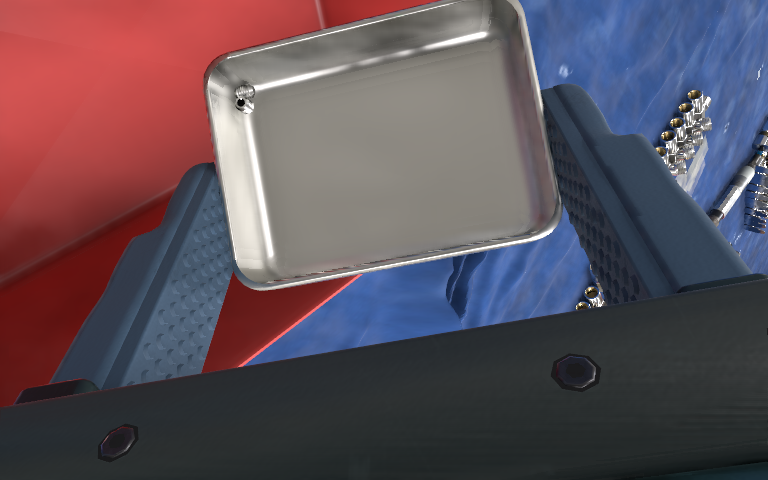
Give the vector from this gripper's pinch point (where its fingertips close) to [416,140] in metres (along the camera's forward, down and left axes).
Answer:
(0.006, -0.006, -0.009)

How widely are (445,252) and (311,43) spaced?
61 mm

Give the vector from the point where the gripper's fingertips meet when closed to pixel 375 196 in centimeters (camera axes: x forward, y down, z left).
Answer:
(0.7, 0.9, 0.2)

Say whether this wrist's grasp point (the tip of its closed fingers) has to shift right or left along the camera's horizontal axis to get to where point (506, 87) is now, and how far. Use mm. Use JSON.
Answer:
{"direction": "right", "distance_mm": 33}

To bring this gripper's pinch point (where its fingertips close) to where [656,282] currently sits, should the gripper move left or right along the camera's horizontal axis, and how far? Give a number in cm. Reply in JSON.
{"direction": "right", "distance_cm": 3.9}

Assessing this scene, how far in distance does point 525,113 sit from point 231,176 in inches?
3.02

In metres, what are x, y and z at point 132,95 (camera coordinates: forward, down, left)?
(0.259, -0.064, 0.112)

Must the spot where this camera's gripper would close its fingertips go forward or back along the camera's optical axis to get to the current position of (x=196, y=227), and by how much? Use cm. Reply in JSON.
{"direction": "back", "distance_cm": 2.2}

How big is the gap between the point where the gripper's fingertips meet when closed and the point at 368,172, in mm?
9

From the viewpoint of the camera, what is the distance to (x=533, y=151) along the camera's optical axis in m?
0.15

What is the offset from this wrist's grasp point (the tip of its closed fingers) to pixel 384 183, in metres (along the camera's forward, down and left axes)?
(0.007, 0.006, 0.000)

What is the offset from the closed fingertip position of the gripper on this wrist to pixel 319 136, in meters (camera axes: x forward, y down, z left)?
(0.010, -0.008, 0.017)

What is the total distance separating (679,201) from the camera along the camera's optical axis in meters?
0.10

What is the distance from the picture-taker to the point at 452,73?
6.17 inches

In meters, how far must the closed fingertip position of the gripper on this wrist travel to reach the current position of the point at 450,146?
0.02

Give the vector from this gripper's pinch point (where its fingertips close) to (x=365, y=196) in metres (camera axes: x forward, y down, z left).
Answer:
(0.008, 0.009, 0.005)

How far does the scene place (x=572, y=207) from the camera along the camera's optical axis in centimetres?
12.3

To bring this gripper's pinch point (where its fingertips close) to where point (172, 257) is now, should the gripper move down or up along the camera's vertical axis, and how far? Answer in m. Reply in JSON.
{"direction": "down", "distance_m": 0.024}

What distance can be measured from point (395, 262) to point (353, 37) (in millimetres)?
57

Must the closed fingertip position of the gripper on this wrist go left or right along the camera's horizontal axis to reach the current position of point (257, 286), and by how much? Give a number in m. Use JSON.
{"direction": "left", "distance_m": 0.030}
